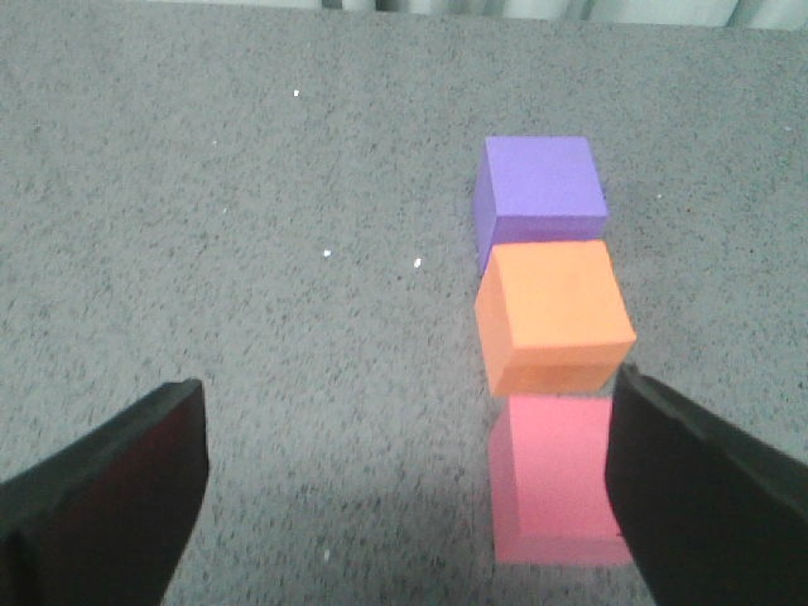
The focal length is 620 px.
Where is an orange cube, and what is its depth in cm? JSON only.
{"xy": [557, 333], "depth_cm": 28.9}
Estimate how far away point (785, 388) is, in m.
0.346
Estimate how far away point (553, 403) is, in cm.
27.3
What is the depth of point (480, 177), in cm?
38.0
